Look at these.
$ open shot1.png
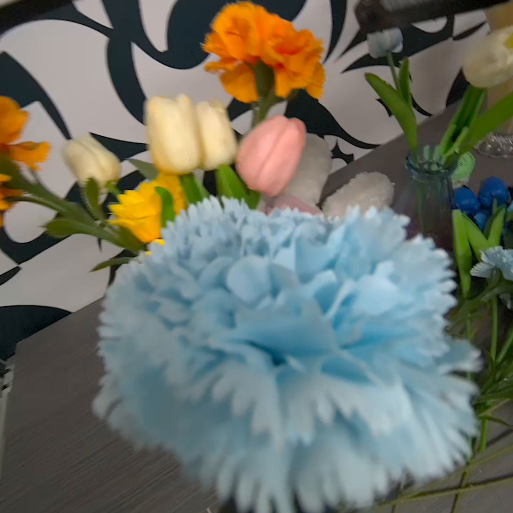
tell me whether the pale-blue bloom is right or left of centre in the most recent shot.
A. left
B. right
B.
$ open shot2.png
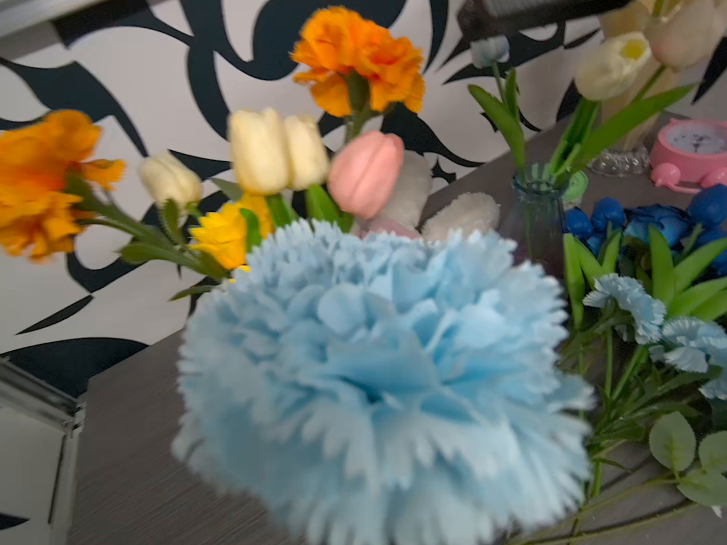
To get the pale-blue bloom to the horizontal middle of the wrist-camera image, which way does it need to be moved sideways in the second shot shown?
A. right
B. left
B.
